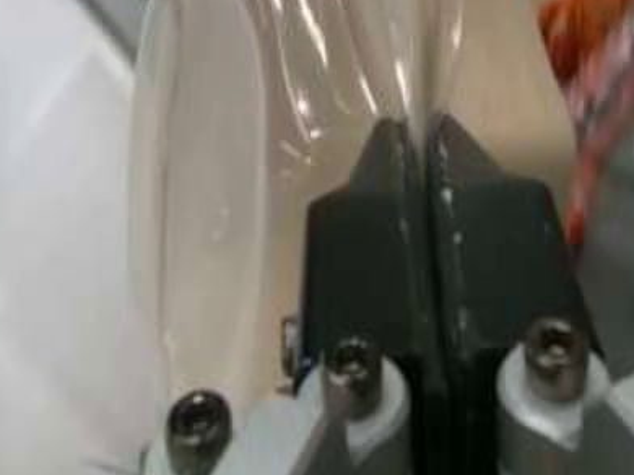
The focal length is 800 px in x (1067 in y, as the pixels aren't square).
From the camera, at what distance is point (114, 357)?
658 millimetres

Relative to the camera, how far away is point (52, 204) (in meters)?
0.635

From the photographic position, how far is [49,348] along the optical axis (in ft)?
2.148

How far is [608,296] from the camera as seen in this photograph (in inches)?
11.36

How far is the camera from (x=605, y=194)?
1.043 ft

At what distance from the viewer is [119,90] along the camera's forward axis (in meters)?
0.630

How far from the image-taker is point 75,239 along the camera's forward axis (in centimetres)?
64.0
